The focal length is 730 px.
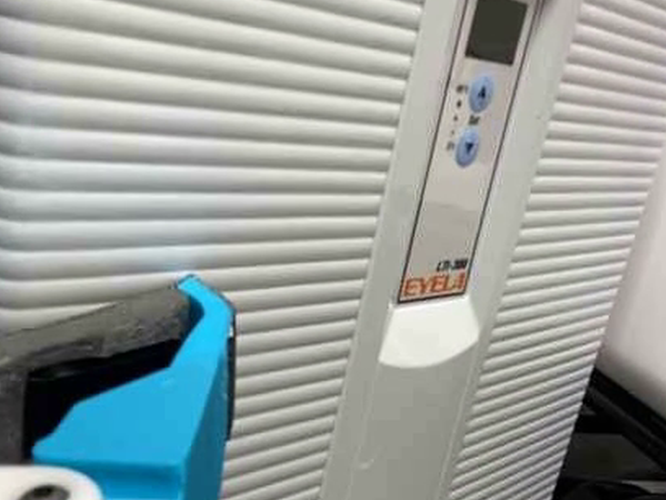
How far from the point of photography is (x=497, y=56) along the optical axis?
255 mm

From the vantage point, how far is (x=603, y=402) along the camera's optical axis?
0.454 m

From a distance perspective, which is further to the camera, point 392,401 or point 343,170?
point 392,401

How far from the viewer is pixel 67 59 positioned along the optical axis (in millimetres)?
160

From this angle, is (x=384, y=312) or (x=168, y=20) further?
(x=384, y=312)

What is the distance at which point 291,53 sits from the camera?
0.643 ft

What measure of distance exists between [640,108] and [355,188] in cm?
16.8

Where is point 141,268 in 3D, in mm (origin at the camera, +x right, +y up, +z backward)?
(-50, -5, -189)

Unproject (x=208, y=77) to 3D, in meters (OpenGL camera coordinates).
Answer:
(-0.031, 0.044, -0.183)

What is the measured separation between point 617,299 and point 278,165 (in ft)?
0.974

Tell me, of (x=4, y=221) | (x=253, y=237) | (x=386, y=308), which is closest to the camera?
(x=4, y=221)

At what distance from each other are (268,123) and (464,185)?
0.094 m

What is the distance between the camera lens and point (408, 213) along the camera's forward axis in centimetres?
25.0

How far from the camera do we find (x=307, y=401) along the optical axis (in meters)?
0.247

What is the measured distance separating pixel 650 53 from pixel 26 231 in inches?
10.44

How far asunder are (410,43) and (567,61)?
0.086m

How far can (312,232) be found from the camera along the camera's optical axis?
0.730ft

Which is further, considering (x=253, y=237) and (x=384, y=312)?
(x=384, y=312)

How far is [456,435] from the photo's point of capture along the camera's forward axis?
320 millimetres

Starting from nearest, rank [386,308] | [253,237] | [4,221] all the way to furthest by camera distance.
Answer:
[4,221], [253,237], [386,308]

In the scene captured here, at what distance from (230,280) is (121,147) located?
0.053 metres

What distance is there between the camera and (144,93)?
6.84 inches

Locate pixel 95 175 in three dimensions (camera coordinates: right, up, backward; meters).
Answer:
(-0.057, 0.018, -0.173)
